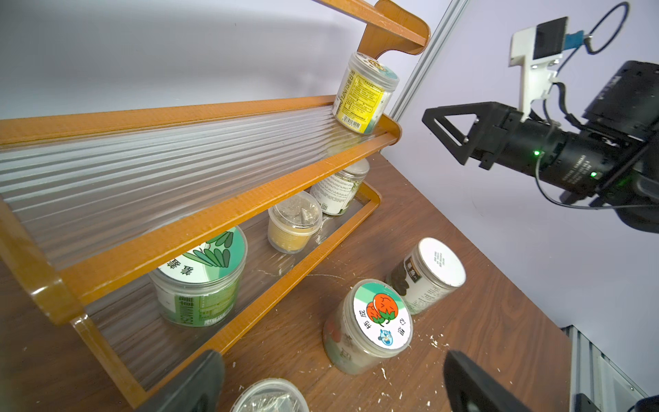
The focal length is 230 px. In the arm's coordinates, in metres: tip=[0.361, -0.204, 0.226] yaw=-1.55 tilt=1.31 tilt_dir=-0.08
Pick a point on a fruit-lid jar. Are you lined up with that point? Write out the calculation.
Fruit-lid jar: at (382, 318)
Spot straight below the gripper: below the image
Offset right in the image ≈ 0.111 m
Offset up in the image ≈ 0.086 m
Image right, in the arm's axes = (cos(yaw), sin(yaw)) = (cos(-1.55), sin(-1.55)) = (0.021, -1.000)
Image up, in the arm's axes = (-sin(yaw), cos(yaw)) = (1.000, 0.021)
Move = offset right × image right + offset up × image up = 0.111 × (0.021, -1.000) + 0.086 × (1.000, 0.021) = (0.088, -0.109) m
Goal = tip + move = (0.361, -0.204) + (0.088, -0.109) = (0.449, -0.313) m
Distance to move = √(0.088² + (-0.109)²) = 0.140 m
Lined up (within 0.02 m)? 0.140 ≥ 0.02, so no
